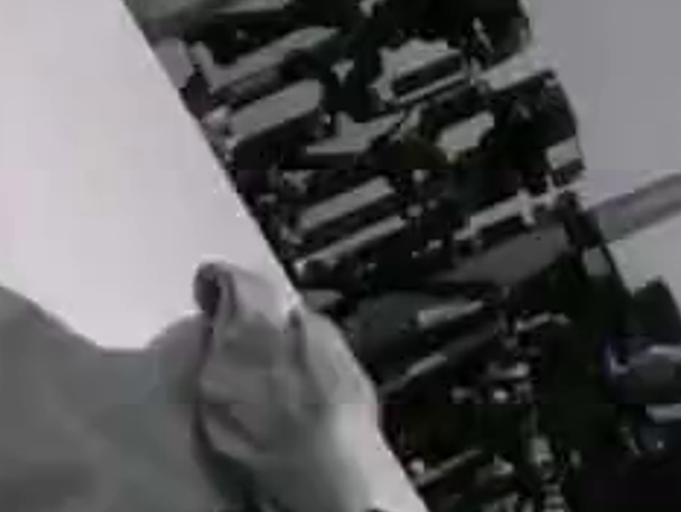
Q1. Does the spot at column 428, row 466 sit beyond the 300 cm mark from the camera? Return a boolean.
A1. false

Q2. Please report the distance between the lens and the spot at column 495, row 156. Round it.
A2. 135 cm

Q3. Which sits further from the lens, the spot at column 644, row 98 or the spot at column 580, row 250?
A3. the spot at column 644, row 98

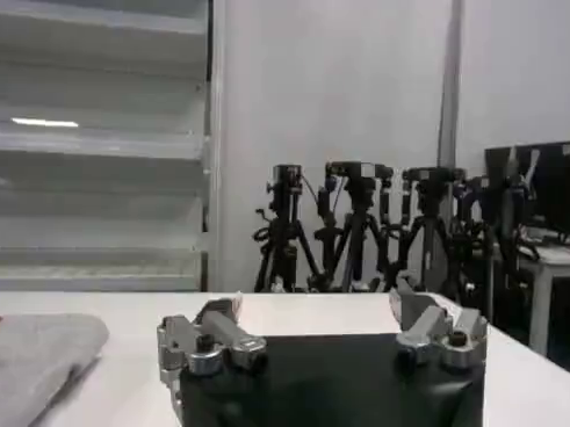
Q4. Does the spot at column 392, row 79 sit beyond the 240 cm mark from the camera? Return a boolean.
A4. false

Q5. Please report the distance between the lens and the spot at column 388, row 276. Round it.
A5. 138 cm

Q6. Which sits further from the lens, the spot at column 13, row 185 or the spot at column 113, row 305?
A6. the spot at column 13, row 185

